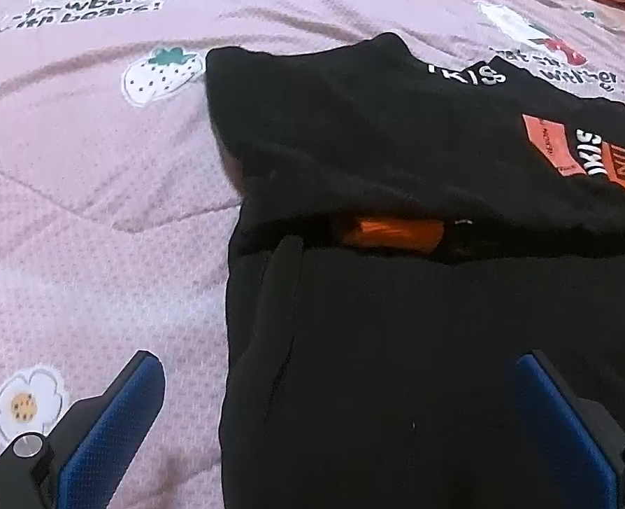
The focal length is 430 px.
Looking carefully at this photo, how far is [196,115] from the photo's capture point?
251mm

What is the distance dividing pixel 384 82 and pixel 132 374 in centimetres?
26.7

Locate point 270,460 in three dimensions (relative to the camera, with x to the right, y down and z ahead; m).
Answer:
(-0.013, 0.063, 0.122)

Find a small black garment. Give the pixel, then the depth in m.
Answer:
(477, 353), 0.159 m

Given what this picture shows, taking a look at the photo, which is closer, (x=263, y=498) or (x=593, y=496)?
(x=593, y=496)

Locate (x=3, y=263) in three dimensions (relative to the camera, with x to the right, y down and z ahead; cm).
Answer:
(-15.2, 0.6, 17.2)

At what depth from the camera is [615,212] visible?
0.788 ft

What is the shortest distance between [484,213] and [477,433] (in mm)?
114

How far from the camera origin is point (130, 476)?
12.8cm

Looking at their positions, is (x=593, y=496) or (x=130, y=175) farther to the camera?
(x=130, y=175)

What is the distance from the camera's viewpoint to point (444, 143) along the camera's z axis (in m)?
0.251

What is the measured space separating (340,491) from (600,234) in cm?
22.0

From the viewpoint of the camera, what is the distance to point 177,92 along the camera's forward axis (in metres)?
0.264

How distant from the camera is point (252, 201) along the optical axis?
195 millimetres

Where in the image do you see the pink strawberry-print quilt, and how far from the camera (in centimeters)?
[22,213], 19.2 centimeters

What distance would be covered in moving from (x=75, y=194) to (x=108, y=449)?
0.166 m

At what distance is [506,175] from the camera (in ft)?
0.792

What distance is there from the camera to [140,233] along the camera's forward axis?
0.196 meters

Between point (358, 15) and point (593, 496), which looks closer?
point (593, 496)
